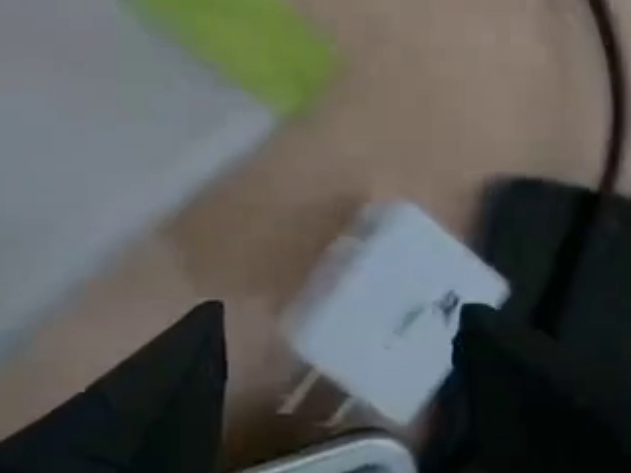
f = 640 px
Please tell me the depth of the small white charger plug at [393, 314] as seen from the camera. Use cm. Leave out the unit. 15.3
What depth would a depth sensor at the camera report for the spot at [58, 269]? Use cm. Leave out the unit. 15.3
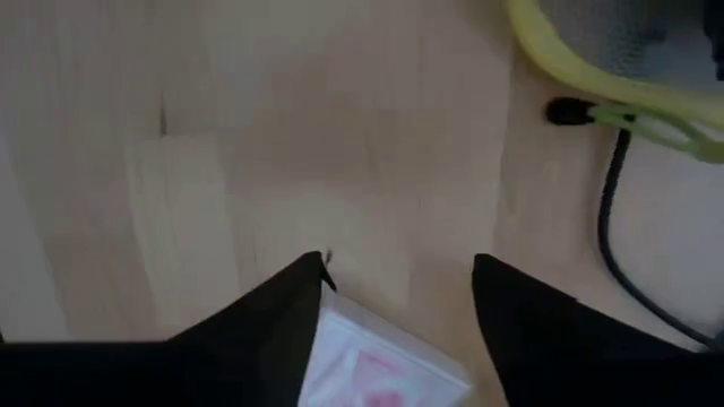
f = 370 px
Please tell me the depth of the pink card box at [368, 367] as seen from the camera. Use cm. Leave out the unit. 16.5
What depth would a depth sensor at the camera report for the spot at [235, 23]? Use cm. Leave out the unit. 13.6
